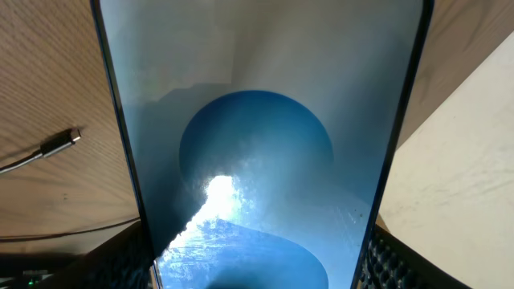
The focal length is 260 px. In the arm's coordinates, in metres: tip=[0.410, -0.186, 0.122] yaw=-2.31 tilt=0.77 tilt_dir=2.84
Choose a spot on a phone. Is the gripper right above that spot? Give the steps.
Phone: at (261, 84)
Going straight down, the gripper lands at: (256, 237)
Offset right in the image ≈ 0.014 m
Offset up in the image ≈ 0.047 m
Image right, in the arm's axes = (cos(yaw), sin(yaw)) = (cos(-2.31), sin(-2.31)) = (-0.674, -0.739)
Image up, in the arm's axes = (-sin(yaw), cos(yaw)) = (0.739, -0.674)
Move = offset right * image right + offset up * image up = 0.014 * (-0.674, -0.739) + 0.047 * (0.739, -0.674) = (0.025, -0.042) m
Goal = tip + move = (0.410, -0.186) + (0.025, -0.042) = (0.435, -0.228) m
Distance to move = sqrt(0.025^2 + (-0.042)^2) = 0.049 m
Lined up (within 0.02 m)? 0.049 >= 0.02, so no
